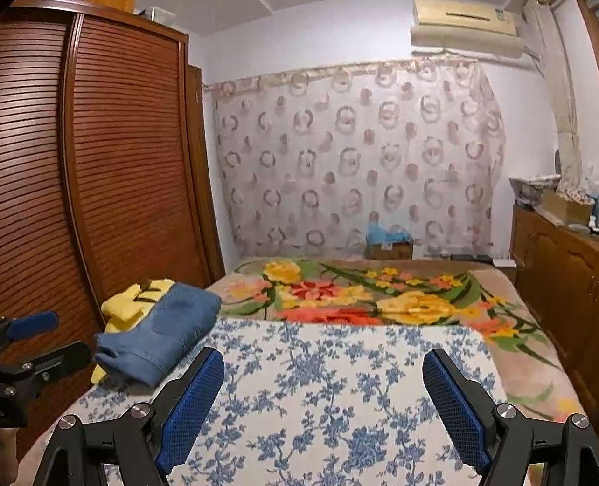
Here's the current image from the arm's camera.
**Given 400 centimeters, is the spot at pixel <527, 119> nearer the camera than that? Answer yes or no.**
yes

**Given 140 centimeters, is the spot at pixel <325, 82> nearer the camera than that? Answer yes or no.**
no

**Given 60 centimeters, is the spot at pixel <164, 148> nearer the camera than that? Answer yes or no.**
no

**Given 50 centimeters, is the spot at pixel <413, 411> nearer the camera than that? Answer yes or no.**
yes

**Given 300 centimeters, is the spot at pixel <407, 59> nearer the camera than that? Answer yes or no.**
yes

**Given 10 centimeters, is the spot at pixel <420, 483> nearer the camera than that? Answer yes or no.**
no

